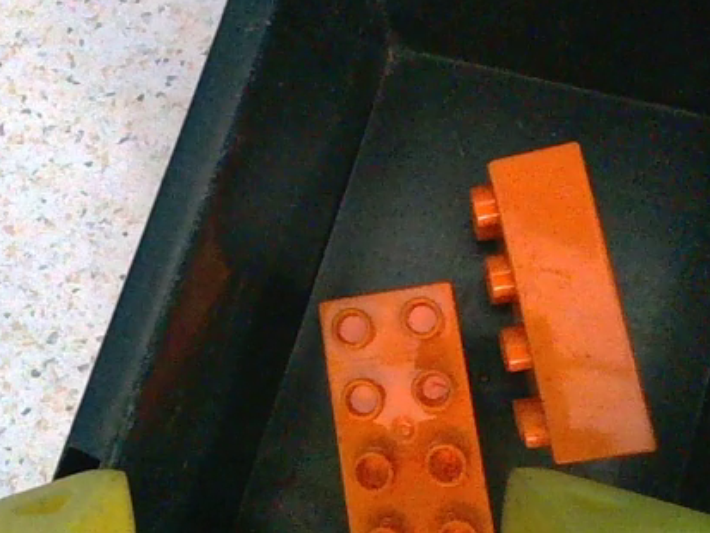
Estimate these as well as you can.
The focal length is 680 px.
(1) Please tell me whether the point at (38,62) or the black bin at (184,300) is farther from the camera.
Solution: the point at (38,62)
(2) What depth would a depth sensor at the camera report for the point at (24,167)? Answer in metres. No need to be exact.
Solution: approximately 0.21 m
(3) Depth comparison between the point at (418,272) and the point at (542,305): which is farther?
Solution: the point at (418,272)
